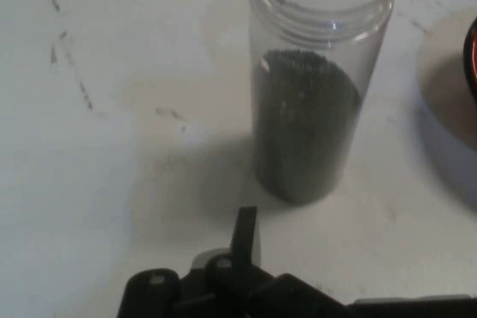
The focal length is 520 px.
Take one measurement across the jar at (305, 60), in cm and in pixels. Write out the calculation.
True span ≈ 5.6 cm
Edge pixels: (251, 55), (373, 68)
Span in pixels = √((373 − 251)² + (68 − 55)²) = 123 px
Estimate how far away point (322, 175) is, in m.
0.312
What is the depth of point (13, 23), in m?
0.416
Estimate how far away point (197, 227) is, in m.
0.329
